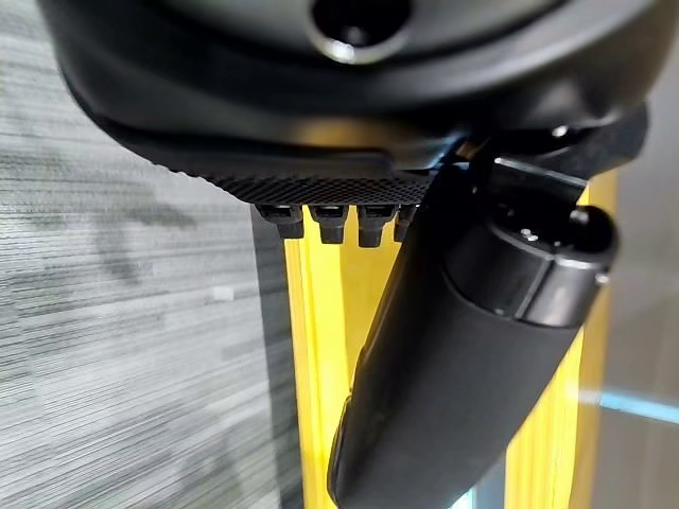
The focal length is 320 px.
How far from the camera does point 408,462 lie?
79mm

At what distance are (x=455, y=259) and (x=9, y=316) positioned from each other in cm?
64.0

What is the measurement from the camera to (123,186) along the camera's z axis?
53.1cm

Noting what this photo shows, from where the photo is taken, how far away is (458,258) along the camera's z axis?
61mm

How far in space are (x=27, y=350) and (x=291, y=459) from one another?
1.950 feet

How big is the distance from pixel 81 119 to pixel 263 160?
0.616 meters

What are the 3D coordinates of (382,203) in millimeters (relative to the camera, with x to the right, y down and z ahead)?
(9, -22, 112)

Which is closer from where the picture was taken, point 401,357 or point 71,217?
point 401,357

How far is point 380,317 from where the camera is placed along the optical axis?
0.265ft

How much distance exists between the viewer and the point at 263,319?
2.398ft

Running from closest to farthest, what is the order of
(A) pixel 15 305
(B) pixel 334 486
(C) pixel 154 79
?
(C) pixel 154 79
(B) pixel 334 486
(A) pixel 15 305

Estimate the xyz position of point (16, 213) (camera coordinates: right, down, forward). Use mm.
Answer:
(-478, -74, 443)

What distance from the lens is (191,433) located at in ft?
2.071

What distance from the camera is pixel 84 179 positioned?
495 millimetres

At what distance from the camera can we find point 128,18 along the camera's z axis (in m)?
0.040

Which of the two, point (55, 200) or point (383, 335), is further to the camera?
point (55, 200)

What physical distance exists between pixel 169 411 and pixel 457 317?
70.5cm

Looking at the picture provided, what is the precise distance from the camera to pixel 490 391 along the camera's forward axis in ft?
0.221

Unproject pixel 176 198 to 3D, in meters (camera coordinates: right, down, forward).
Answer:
(-0.331, -0.124, 0.591)

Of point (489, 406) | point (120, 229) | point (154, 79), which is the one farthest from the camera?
point (120, 229)

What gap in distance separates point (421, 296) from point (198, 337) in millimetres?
666

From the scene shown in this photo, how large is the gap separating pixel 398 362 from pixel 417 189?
0.166 feet
